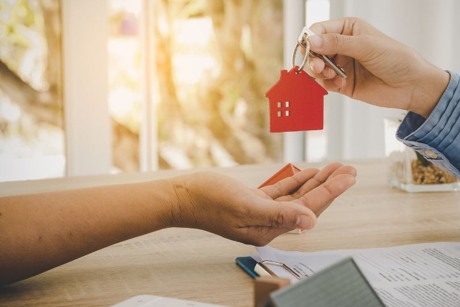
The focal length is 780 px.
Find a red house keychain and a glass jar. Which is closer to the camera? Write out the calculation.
Red house keychain: at (298, 95), depth ≈ 71.6 cm
Glass jar: at (413, 166), depth ≈ 89.8 cm
Depths: 71.6 < 89.8
Closer: red house keychain
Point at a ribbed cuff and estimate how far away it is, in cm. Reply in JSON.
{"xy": [451, 121], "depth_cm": 75.2}
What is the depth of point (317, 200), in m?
0.628
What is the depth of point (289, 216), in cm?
60.3
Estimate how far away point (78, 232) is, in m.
0.608
